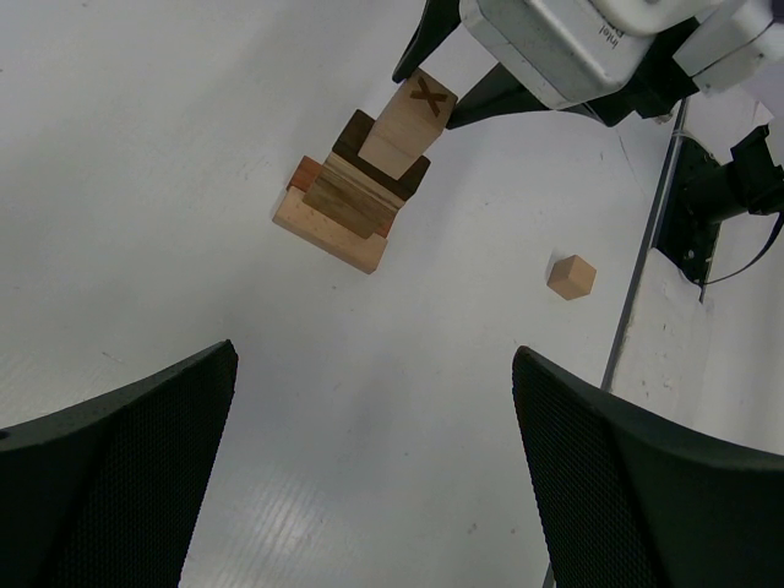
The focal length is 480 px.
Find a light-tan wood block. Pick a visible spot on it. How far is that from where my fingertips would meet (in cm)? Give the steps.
Where the fingertips would meet: at (371, 354), depth ≈ 14.9 cm
Light-tan wood block: at (572, 276), depth ≈ 45.8 cm
Ahead = object depth − fingertip depth = 45.8 − 14.9 = 30.9 cm
Right of the fingertips ≈ 18.0 cm
Down from the fingertips ≈ -3.8 cm
Distance = √(ahead² + right² + down²) = √(30.9² + 18.0² + (-3.8)²) = 36.0 cm
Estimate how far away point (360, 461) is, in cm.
36.1
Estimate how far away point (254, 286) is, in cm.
35.7
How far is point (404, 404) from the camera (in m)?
0.386
